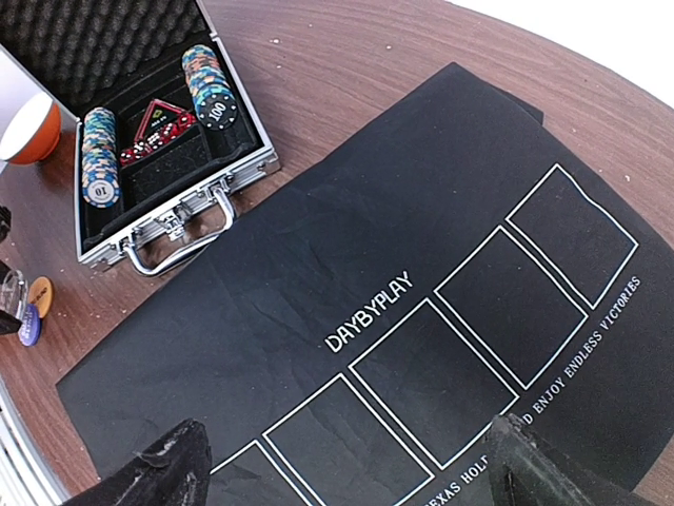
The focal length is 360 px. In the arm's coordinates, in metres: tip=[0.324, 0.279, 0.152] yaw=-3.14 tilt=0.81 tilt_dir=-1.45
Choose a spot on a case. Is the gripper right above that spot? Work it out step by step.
Case: pixel (106, 53)
Where the gripper would land: (374, 414)
Gap right in the image ≈ -0.270 m
Gap up in the image ≈ 0.340 m
Image right, in the arm's axes = (cos(yaw), sin(yaw)) = (cos(-3.14), sin(-3.14)) = (-1.000, -0.002)
Image up, in the arm's axes = (-sin(yaw), cos(yaw)) = (0.002, -1.000)
Move = gap right × image right + gap up × image up = -0.270 × (-1.000, -0.002) + 0.340 × (0.002, -1.000) = (0.271, -0.339) m
New position = tip + move = (0.324, 0.279) + (0.271, -0.339) = (0.595, -0.060) m
Distance to move = √(0.271² + (-0.339)²) = 0.434 m
Lined up (within 0.02 m)? 0.434 ≥ 0.02, so no
